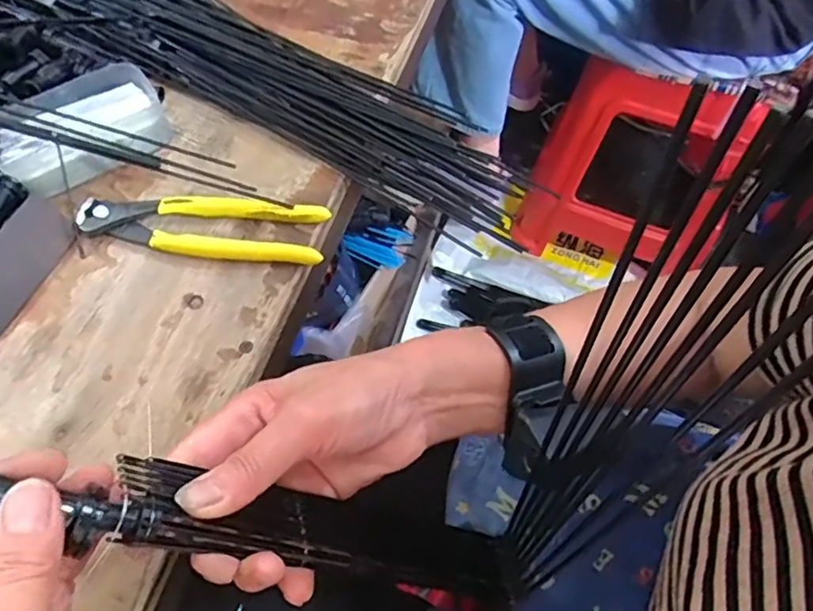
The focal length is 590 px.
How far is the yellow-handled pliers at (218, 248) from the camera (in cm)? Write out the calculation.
Edges: (79, 206), (325, 221)
True size across the view ≈ 17.0 cm
Size in pixels = √((325 − 79)² + (221 − 206)²) = 246 px
Depth = focal length × true size / size in pixels = 590 × 17.0 / 246 = 40.8 cm
